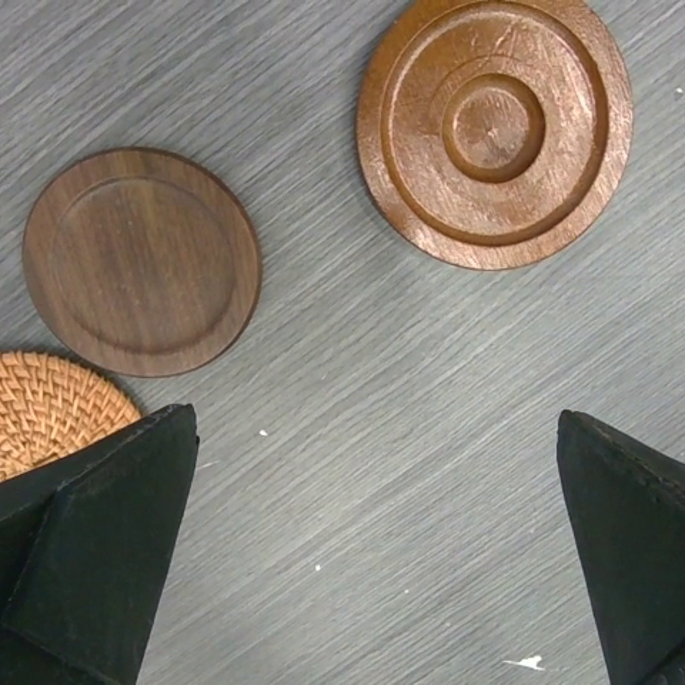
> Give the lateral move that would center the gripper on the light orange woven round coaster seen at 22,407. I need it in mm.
left 145 millimeters
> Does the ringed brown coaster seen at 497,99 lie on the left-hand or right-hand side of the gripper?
right
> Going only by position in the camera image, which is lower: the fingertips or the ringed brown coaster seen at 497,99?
the fingertips
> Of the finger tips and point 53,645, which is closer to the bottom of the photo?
point 53,645
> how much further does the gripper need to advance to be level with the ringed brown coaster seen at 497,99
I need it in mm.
approx. 143 millimeters
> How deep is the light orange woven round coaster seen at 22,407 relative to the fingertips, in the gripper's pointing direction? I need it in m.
approx. 0.058 meters
